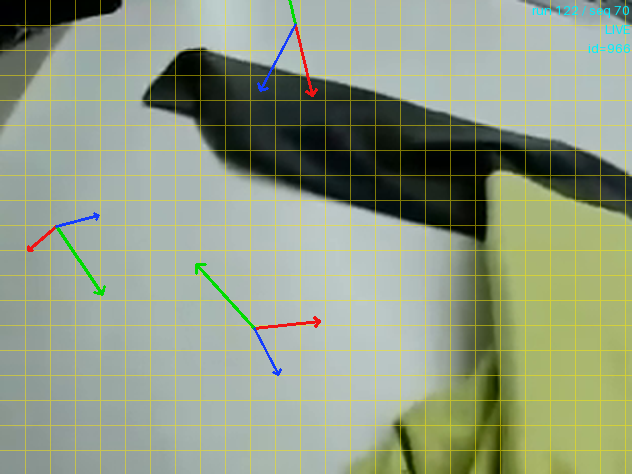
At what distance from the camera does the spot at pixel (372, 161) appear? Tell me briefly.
It's 23.5 cm away.
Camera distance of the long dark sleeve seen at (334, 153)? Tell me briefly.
Roughly 24.2 cm from the viewpoint.
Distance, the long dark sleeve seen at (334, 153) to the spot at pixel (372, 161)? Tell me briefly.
My estimate is 2.3 cm.
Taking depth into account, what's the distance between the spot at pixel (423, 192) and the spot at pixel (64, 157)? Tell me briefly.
Around 24.2 cm.
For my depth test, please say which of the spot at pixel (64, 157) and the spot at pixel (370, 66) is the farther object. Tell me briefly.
The spot at pixel (370, 66) is more distant.
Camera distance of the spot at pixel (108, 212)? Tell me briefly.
Estimated at 21.7 cm.
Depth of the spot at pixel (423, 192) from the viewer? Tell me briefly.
21.5 cm.
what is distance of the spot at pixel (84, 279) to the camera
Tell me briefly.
Its depth is about 18.4 cm.
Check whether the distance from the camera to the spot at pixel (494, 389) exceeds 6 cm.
Yes
